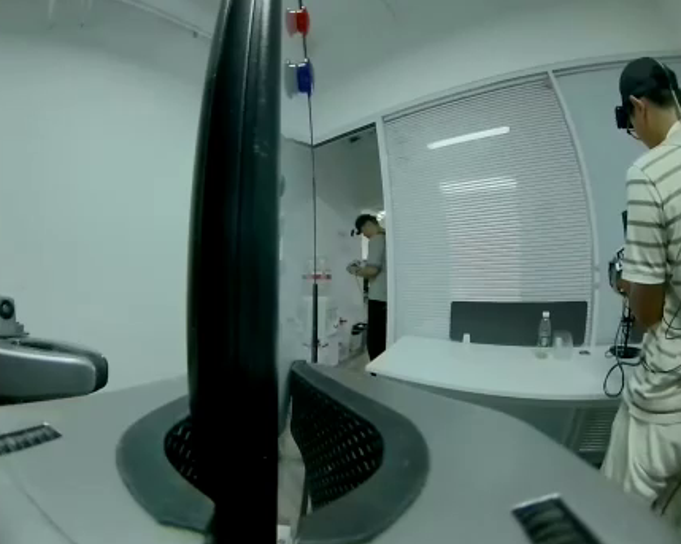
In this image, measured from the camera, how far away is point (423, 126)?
1.478 metres

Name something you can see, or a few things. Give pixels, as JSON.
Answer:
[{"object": "white table", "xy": [504, 365]}]

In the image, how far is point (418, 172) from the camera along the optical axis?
152.3 centimetres

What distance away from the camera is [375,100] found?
1620 mm

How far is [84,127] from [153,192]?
63.3 centimetres

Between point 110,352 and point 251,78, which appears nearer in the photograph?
point 251,78

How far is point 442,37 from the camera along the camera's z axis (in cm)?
130.4

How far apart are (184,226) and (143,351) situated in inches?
34.83

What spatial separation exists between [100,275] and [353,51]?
2613mm

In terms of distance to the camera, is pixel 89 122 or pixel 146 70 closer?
pixel 89 122

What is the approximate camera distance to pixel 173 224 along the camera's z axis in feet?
4.333

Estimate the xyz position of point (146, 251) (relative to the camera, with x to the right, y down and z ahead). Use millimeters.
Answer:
(-1192, -99, 1183)

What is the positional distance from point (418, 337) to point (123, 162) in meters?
2.206

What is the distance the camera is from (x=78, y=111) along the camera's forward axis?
0.704 meters

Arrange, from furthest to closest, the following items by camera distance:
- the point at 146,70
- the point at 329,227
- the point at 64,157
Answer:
the point at 329,227
the point at 146,70
the point at 64,157

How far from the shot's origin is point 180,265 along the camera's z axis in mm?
1371

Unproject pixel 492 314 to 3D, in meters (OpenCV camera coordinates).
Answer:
(0.887, 0.260, 1.356)

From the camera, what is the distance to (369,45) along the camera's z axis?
1566mm
